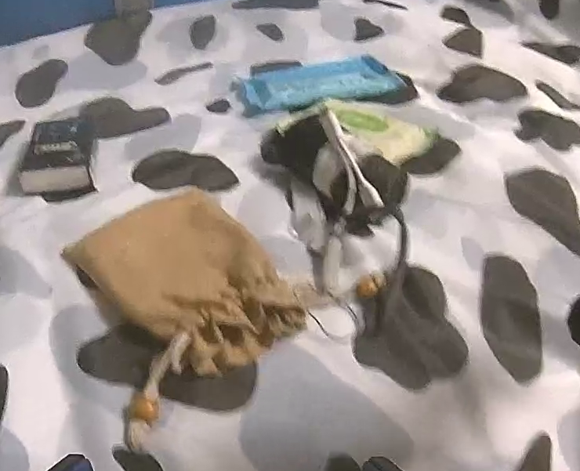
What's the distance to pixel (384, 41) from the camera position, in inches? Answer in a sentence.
Seen from the camera, pixel (384, 41) lies at a depth of 21.4 inches.
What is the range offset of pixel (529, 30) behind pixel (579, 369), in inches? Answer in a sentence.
The depth gap between pixel (579, 369) and the farther pixel (529, 30) is 12.1 inches.
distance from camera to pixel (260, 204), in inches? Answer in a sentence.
The depth of pixel (260, 204) is 14.8 inches.
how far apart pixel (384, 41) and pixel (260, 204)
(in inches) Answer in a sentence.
Measured in 3D, the distance from pixel (384, 41) to pixel (260, 204) is 10.4 inches.
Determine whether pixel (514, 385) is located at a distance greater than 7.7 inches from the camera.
yes
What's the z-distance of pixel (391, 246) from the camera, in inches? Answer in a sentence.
The estimated depth of pixel (391, 246) from the camera is 13.6 inches.
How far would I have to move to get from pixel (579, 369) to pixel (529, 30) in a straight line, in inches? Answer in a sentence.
The Euclidean distance from pixel (579, 369) to pixel (529, 30) measures 17.9 inches.
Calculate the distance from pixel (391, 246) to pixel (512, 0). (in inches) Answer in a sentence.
Going straight from pixel (391, 246) to pixel (512, 0) covers 18.2 inches.
